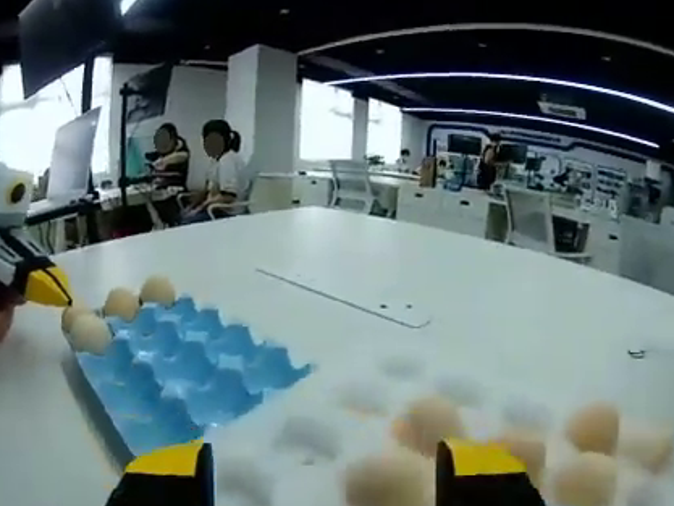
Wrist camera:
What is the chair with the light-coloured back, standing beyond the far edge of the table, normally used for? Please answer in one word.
Sitting
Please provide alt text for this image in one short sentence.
A robot workspace in an office shows eggs and a blue egg tray on a white table.
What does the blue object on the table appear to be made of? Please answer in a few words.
Moulded plastic
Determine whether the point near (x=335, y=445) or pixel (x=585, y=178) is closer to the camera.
The nearer one is the point near (x=335, y=445).
